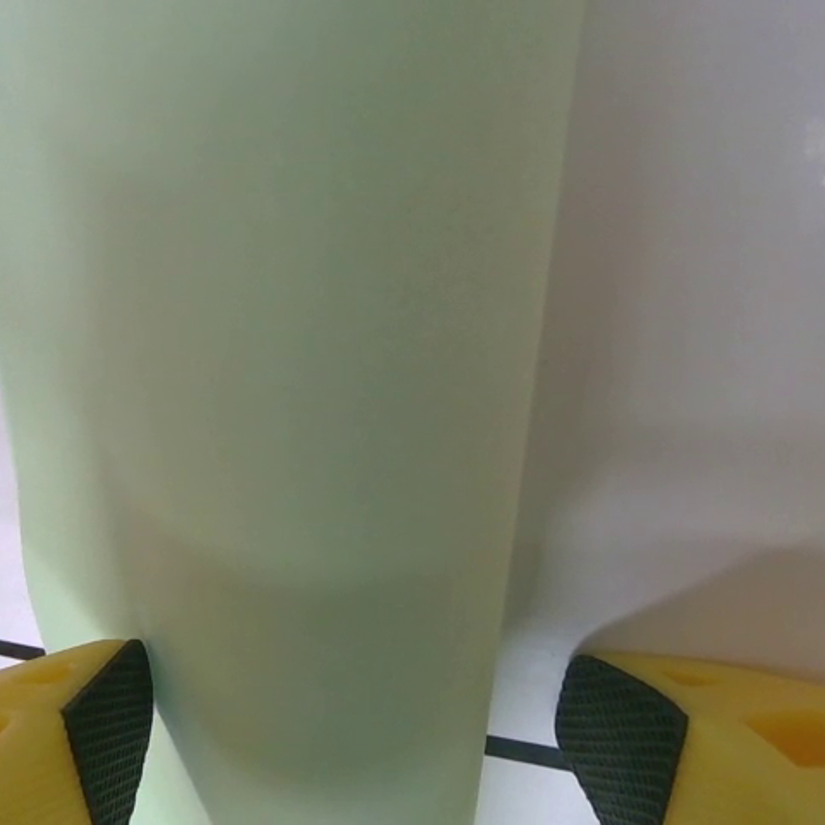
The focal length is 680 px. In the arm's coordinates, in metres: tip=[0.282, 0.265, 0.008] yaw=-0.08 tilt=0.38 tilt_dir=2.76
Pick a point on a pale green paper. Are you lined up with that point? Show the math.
Pale green paper: pixel (265, 215)
Where the gripper would land: (370, 670)
Gap right in the picture ~ -0.011 m
Gap up in the picture ~ 0.059 m
Picture right, in the arm's axes = (cos(yaw), sin(yaw)) = (cos(-0.08), sin(-0.08)) = (0.997, -0.080)
Picture up, in the arm's axes = (-sin(yaw), cos(yaw)) = (0.080, 0.997)
Move = gap right * picture right + gap up * picture up = -0.011 * (0.997, -0.080) + 0.059 * (0.080, 0.997) = (-0.006, 0.060) m
Goal = tip + move = (0.282, 0.265) + (-0.006, 0.060) = (0.276, 0.325) m
Length of the move = sqrt((-0.006)**2 + 0.060**2) = 0.060 m
Lined up (within 0.02 m)? 0.060 >= 0.02, so no
